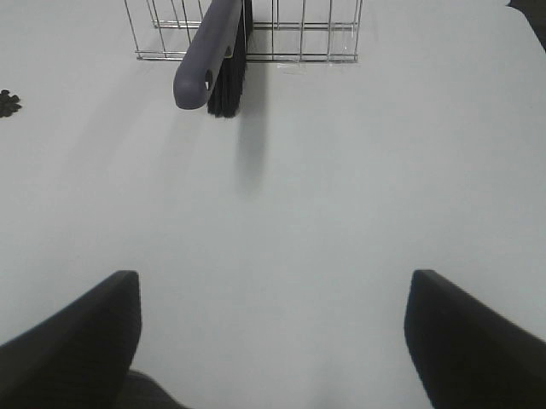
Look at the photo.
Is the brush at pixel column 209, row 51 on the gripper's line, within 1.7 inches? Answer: No
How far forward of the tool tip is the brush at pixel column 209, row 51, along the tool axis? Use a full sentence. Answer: To be level with the brush at pixel column 209, row 51, the gripper must still advance 29 centimeters.
